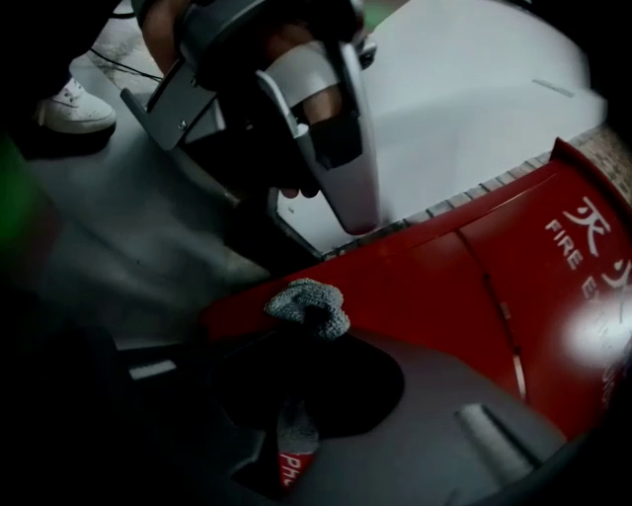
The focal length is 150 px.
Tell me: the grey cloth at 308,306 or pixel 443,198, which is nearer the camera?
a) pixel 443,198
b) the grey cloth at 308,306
b)
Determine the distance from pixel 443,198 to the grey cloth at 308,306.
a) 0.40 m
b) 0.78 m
a)
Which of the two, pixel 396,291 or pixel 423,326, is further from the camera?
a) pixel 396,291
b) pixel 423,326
a)
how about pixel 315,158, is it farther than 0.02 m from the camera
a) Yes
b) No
a)
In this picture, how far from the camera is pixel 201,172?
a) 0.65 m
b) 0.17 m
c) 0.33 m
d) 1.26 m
c)
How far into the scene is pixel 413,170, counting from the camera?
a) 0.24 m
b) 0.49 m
a)
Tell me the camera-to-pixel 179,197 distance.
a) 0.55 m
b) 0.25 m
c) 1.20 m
b)
